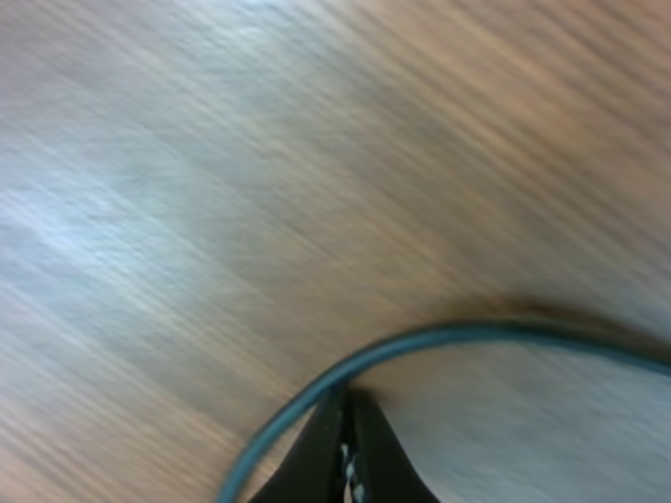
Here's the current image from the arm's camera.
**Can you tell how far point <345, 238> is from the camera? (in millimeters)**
86 millimeters.

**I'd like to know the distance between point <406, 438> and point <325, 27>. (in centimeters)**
8.1 centimeters.

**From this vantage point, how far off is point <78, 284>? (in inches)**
4.0 inches.

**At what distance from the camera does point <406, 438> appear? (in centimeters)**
9.5 centimeters.

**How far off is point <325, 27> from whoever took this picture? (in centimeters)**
7.6 centimeters.

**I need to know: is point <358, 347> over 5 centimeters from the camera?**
Yes.

